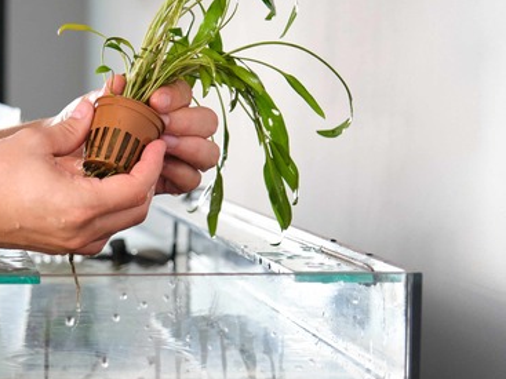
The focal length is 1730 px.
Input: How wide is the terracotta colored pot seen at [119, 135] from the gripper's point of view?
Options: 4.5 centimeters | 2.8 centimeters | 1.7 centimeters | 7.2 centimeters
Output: 4.5 centimeters
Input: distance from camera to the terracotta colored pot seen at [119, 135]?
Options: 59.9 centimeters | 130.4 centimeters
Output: 130.4 centimeters
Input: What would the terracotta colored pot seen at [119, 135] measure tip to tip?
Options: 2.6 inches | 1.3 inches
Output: 2.6 inches
